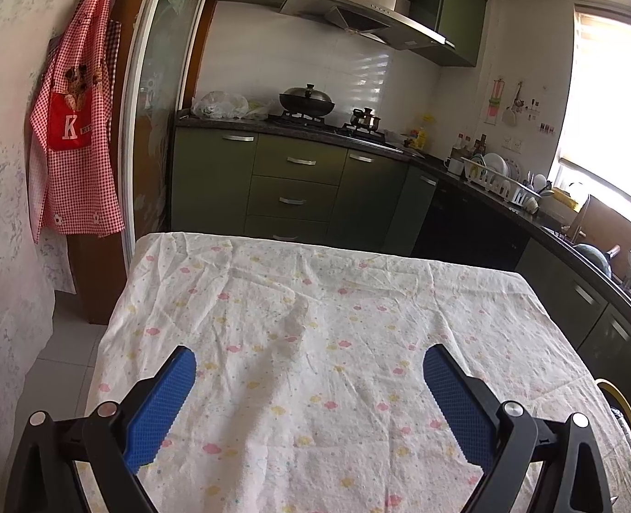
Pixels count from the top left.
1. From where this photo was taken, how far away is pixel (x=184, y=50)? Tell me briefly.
The camera sees pixel (x=184, y=50) at a depth of 102.3 centimetres.
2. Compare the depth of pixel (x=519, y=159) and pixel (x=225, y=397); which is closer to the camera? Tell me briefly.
Looking at pixel (x=519, y=159) and pixel (x=225, y=397), what sits nearer the lens is pixel (x=225, y=397).
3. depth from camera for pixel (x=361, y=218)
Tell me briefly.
The distance between the lens and pixel (x=361, y=218) is 164.9 centimetres.
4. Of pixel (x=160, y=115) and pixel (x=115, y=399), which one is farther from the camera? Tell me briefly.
Of pixel (x=115, y=399) and pixel (x=160, y=115), the one sitting further away is pixel (x=160, y=115).
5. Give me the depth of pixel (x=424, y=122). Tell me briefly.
The range from the camera to pixel (x=424, y=122) is 195.5 centimetres.
